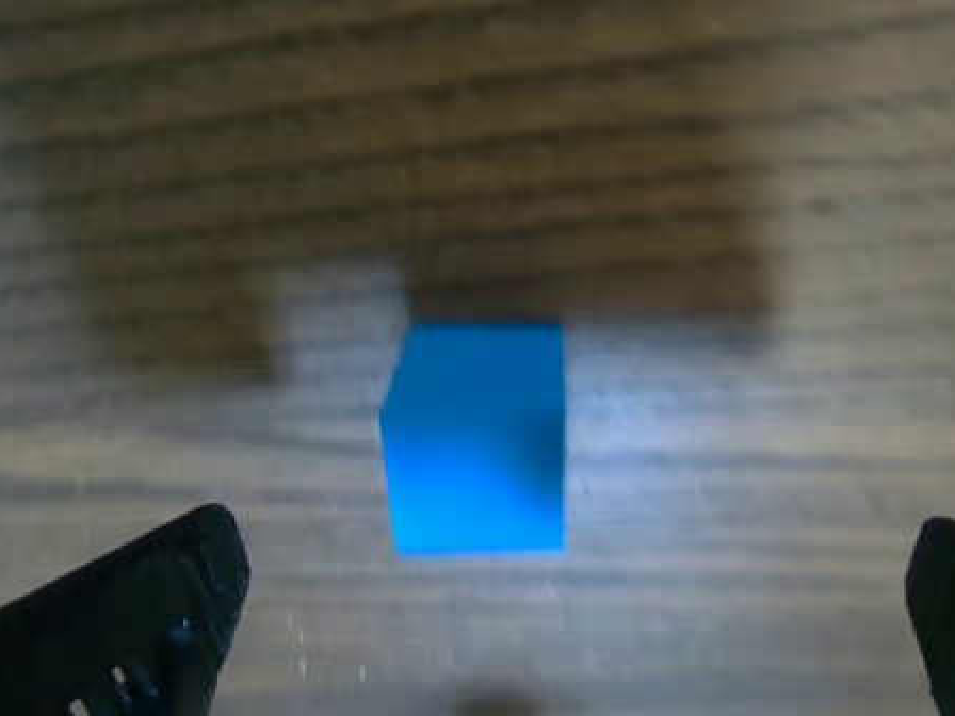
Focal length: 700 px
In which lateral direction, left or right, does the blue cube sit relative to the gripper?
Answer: left
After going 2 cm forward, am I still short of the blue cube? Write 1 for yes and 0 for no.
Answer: 0
